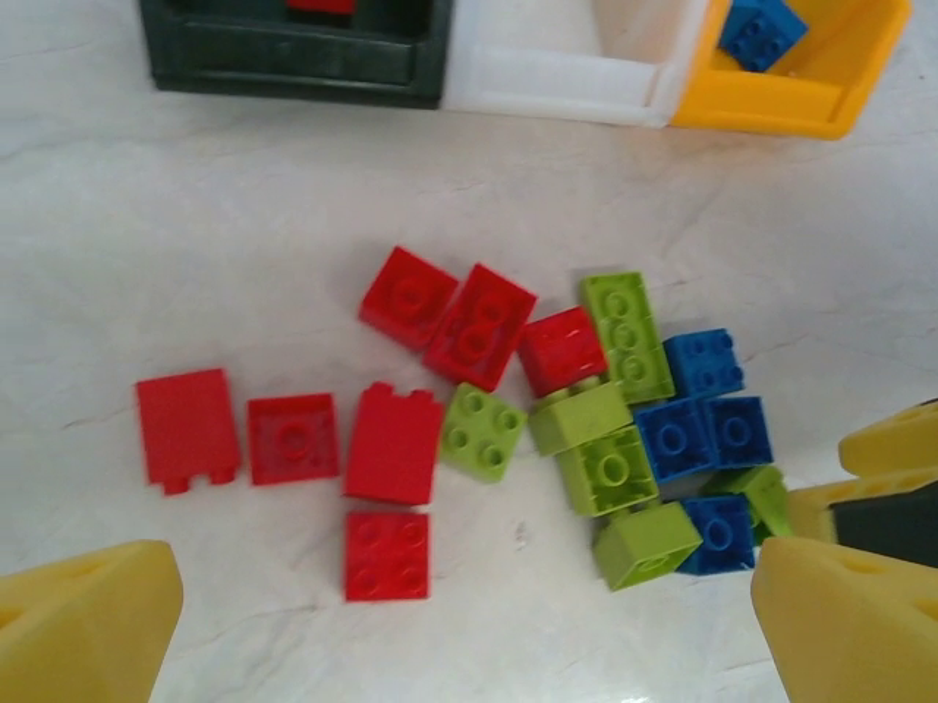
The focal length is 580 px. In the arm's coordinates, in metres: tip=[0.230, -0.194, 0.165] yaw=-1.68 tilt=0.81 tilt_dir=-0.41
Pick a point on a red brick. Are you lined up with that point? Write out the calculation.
Red brick: pixel (389, 555)
Where the gripper would land if it went straight down: (359, 553)
Error right in the image: about 0.011 m
Error up in the image: about -0.001 m
Image right, in the arm's axes = (cos(yaw), sin(yaw)) = (cos(-1.68), sin(-1.68)) = (-0.109, -0.994)
Image up, in the arm's axes = (-sin(yaw), cos(yaw)) = (0.994, -0.109)
Move = error right * image right + error up * image up = 0.011 * (-0.109, -0.994) + (-0.001) * (0.994, -0.109) = (-0.002, -0.011) m
New position = tip + move = (0.230, -0.194) + (-0.002, -0.011) = (0.228, -0.205) m
Length of the move = sqrt((-0.002)^2 + (-0.011)^2) = 0.011 m
Lined up (within 0.02 m)? 0.011 < 0.02, so yes
